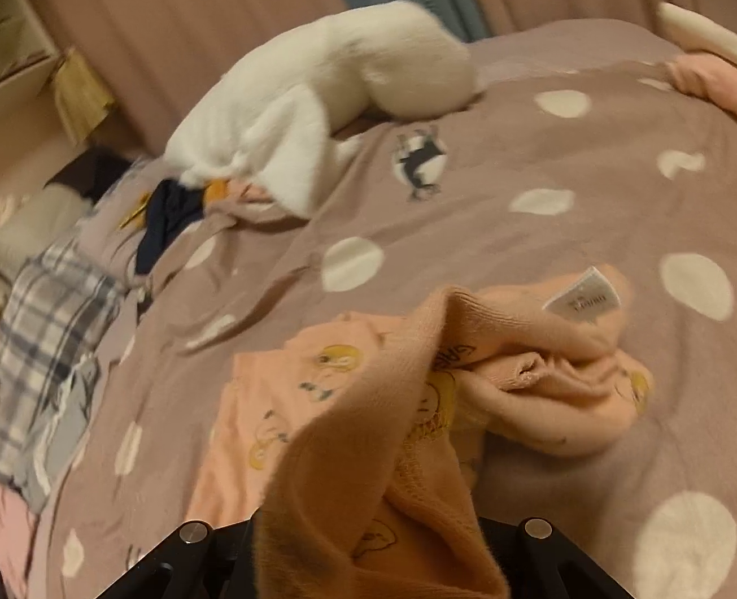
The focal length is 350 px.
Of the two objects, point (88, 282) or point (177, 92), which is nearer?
point (88, 282)

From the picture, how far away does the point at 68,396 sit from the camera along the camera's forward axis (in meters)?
0.464

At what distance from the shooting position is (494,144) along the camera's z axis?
35.1cm

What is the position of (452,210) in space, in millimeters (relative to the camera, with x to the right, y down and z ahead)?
(84, -90, 336)

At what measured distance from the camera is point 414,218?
0.347 metres

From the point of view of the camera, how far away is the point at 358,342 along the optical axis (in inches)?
9.18

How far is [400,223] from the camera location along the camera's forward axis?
35.0 cm

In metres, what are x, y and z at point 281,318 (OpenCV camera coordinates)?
(-0.088, 0.018, 0.344)

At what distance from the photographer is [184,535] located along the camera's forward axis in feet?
0.195

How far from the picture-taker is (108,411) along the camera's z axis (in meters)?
0.365

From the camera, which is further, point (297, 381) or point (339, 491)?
point (297, 381)

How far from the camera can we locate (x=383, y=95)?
1.289 feet

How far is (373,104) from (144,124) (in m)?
1.268

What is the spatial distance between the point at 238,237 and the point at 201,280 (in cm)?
8.8

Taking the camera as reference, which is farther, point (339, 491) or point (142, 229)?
point (142, 229)

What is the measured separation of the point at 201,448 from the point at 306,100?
404mm

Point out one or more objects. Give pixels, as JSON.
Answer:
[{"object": "held cloth", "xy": [378, 521]}, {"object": "pink garment", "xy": [728, 103]}, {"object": "white label", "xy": [581, 294]}]

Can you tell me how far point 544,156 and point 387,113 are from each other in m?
0.225
